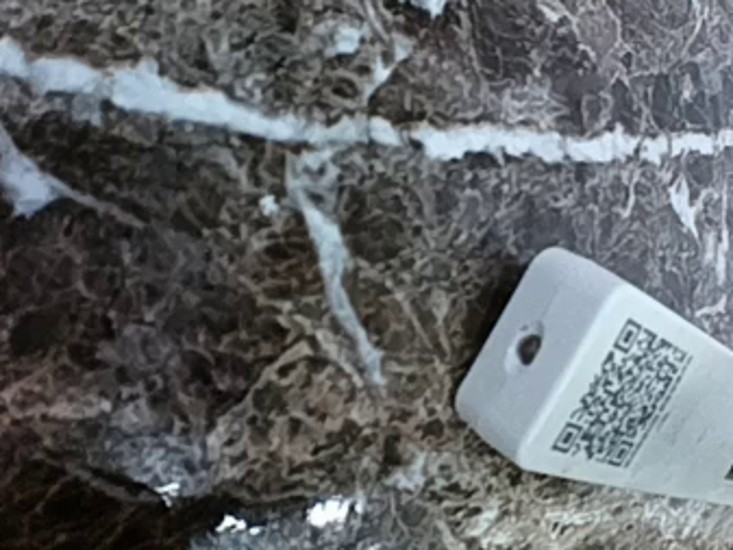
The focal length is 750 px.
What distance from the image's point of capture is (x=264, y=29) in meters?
0.10

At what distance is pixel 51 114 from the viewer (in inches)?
3.28

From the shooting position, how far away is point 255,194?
10.2 centimetres

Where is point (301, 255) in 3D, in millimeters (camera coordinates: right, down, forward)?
(-10, -3, 109)

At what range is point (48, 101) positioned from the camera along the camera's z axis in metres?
0.08

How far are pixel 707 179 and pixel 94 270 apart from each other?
159mm

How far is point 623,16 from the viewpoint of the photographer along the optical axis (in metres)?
0.15

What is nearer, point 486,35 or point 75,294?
point 75,294

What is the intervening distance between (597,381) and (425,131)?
0.167 feet

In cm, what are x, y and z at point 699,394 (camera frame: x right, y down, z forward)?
(7.0, 2.6, 14.5)

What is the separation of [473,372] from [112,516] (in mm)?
65

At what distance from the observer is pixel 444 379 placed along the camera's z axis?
13.0 cm

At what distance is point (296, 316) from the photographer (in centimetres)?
10.9

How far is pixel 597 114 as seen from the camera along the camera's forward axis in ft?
0.49

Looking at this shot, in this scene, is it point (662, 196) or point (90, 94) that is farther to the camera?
point (662, 196)

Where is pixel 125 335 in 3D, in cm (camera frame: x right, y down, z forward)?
(-3.1, 0.8, 9.4)

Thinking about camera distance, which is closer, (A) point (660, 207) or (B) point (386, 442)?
(B) point (386, 442)

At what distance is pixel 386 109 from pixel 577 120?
0.165ft

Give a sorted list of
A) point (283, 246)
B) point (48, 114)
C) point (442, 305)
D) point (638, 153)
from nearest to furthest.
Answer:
point (48, 114) → point (283, 246) → point (442, 305) → point (638, 153)

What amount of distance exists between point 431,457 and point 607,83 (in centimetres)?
8.5

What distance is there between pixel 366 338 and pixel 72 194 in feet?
0.17

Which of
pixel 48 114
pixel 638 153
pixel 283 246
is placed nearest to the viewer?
pixel 48 114

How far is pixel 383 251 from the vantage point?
0.12m
